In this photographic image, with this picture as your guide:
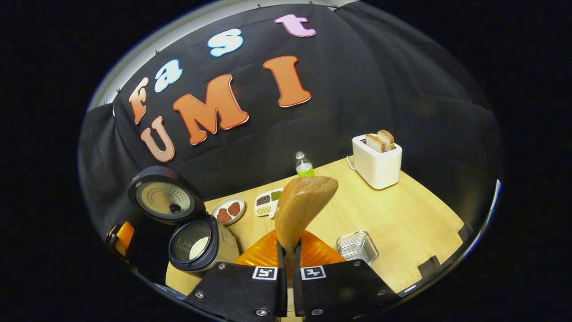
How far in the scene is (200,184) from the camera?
2.590ft

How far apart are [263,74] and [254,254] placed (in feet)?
2.389

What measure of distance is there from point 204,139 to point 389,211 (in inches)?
34.84

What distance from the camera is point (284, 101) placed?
24.52 inches

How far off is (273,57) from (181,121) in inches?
23.91

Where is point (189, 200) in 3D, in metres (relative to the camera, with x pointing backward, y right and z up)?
(-0.330, -0.282, -0.118)

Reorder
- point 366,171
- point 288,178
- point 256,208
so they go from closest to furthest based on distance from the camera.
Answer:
point 366,171, point 256,208, point 288,178

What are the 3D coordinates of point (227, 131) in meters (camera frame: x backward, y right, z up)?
(-0.657, -0.301, 0.188)

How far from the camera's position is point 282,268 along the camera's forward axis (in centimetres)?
7.1

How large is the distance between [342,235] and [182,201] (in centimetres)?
48.2

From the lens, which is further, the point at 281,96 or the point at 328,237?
the point at 281,96

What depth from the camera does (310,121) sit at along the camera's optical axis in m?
0.680

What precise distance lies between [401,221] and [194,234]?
683mm

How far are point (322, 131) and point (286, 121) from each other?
197mm

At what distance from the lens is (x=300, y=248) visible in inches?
3.84

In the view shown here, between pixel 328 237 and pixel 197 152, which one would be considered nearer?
pixel 328 237

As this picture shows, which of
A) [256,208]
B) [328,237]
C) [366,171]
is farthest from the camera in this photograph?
[256,208]

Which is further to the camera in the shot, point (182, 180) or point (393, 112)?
point (393, 112)

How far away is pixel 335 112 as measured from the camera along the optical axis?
26.09 inches

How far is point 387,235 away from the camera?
0.918 ft

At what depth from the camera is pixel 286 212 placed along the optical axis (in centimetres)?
9.1

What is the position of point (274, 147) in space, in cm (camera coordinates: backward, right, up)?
(-72.8, -6.4, 9.6)

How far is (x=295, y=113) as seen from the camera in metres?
0.655
